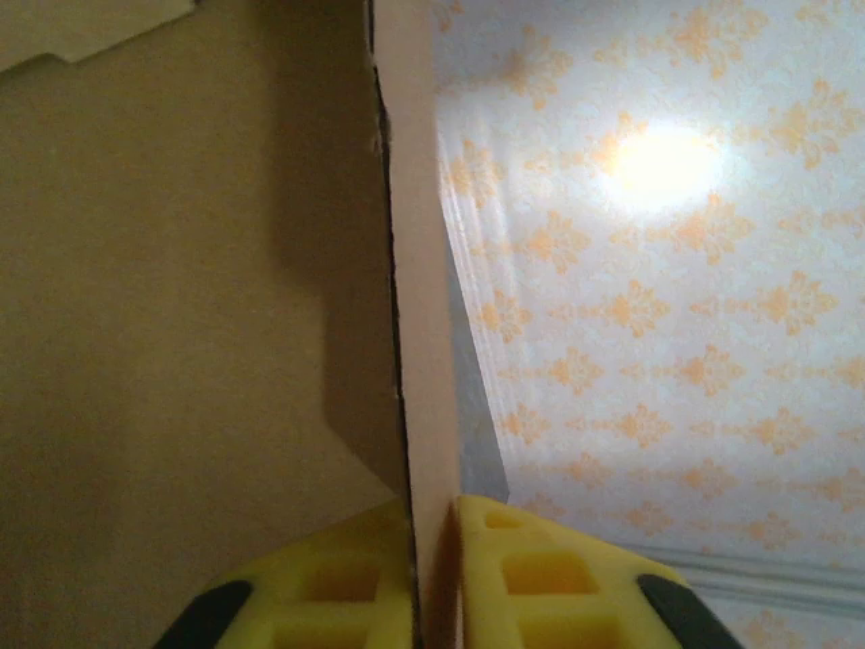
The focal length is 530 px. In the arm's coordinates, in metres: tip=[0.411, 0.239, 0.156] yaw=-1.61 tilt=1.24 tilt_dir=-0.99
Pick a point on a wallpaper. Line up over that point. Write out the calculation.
Wallpaper: at (653, 175)
Spot straight below the gripper: (225, 495)
Gap right in the image ~ 0.337 m
Gap up in the image ~ 0.188 m
Image right, in the arm's axes = (cos(yaw), sin(yaw)) = (cos(-1.61), sin(-1.61)) = (-0.039, -0.999)
Image up, in the arm's axes = (-sin(yaw), cos(yaw)) = (0.999, -0.039)
Move = gap right * image right + gap up * image up = 0.337 * (-0.039, -0.999) + 0.188 * (0.999, -0.039) = (0.175, -0.344) m
New position = tip + move = (0.411, 0.239) + (0.175, -0.344) = (0.586, -0.105) m
Length of the move = sqrt(0.175**2 + (-0.344)**2) = 0.386 m
Lined up before moving (within 0.02 m)? 0.386 >= 0.02, so no
